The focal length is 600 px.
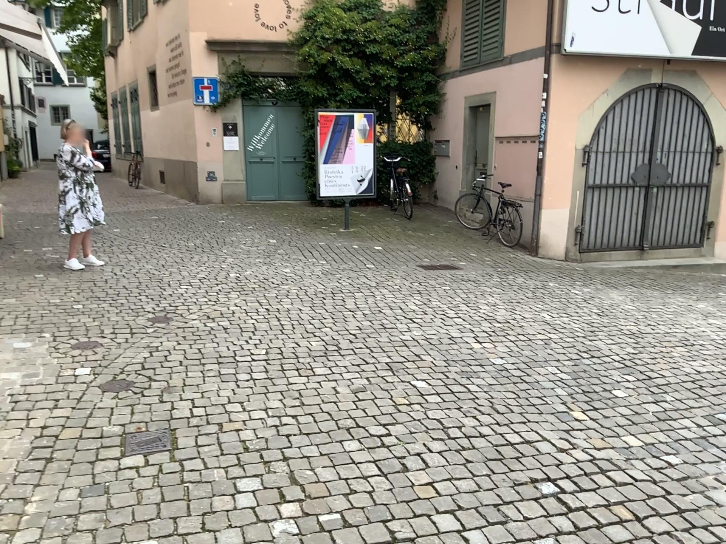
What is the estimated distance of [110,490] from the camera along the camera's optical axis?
2.53 meters

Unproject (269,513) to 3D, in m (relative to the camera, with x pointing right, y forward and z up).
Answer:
(-0.35, 2.41, -0.96)

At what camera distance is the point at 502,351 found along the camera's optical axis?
183 inches

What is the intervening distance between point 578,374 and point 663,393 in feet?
1.78

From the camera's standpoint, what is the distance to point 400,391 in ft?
12.3

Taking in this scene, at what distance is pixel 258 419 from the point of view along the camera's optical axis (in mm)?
3244

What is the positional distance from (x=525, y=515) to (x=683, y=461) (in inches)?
44.7

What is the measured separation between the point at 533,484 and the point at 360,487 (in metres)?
0.80

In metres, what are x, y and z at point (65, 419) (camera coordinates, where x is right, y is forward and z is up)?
(-1.53, 3.15, -0.77)

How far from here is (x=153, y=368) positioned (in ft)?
12.9

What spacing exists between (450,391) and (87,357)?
7.95ft

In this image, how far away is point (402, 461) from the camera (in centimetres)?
288

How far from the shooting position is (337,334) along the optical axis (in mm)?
4840

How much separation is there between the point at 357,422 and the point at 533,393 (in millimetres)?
1258

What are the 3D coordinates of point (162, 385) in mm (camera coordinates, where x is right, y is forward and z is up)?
(-1184, 3654, -686)

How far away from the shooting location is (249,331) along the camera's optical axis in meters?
4.78

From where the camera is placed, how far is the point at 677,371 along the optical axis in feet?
14.5
